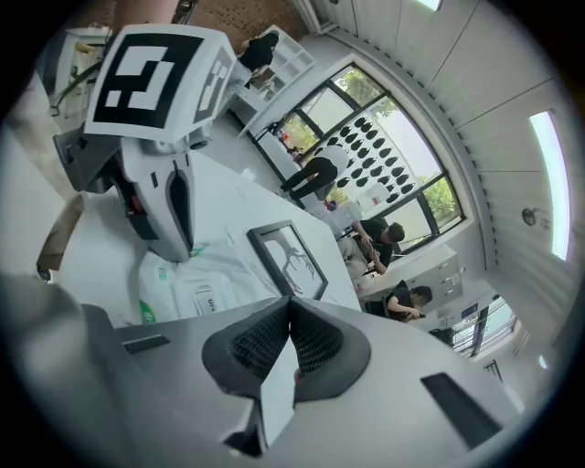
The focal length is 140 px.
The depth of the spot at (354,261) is 1.5 m.
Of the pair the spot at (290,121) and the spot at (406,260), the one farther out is the spot at (290,121).
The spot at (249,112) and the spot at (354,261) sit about 3.2 m from each other.
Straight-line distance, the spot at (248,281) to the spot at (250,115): 3.2 m.
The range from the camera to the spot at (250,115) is 2.2 m.
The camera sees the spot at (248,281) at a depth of 0.2 m.
